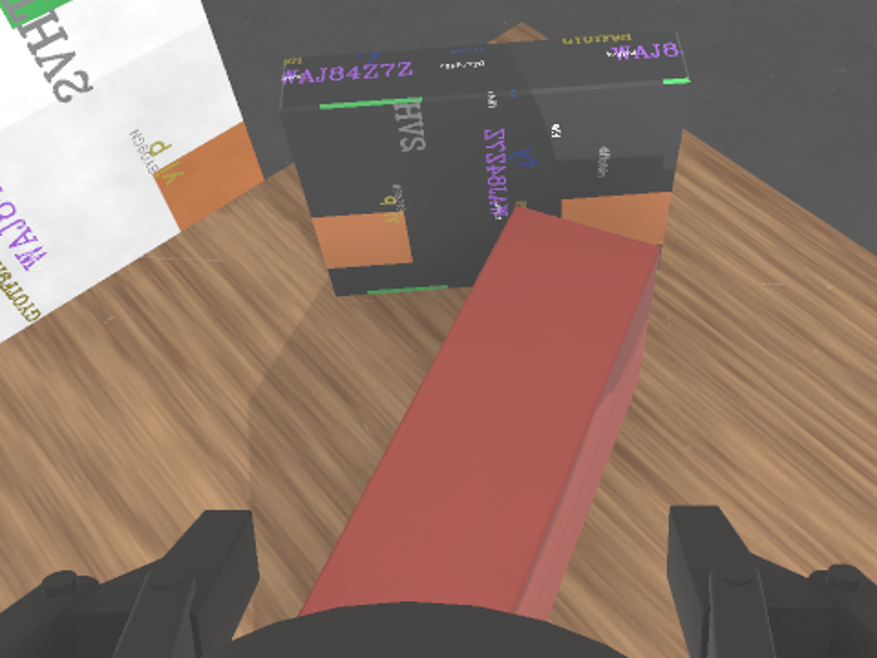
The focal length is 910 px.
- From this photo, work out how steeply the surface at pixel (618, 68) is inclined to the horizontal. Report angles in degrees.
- 0 degrees
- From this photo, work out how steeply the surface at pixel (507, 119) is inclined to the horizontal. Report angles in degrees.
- 90 degrees
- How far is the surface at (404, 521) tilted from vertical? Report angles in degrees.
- 90 degrees
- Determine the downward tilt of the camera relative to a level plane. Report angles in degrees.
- 55 degrees
